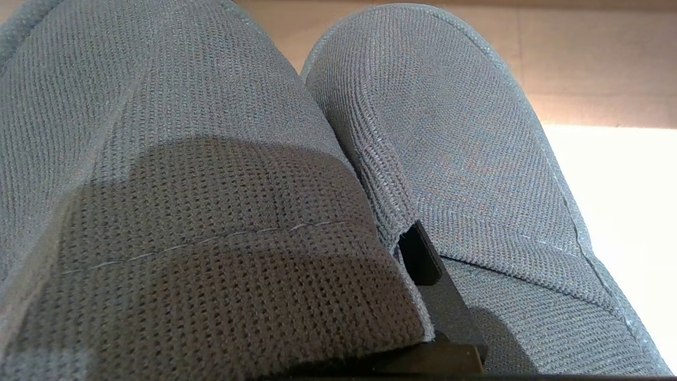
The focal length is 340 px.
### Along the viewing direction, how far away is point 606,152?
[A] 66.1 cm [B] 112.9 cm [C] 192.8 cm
[A]

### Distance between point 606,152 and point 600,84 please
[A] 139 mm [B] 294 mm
[A]

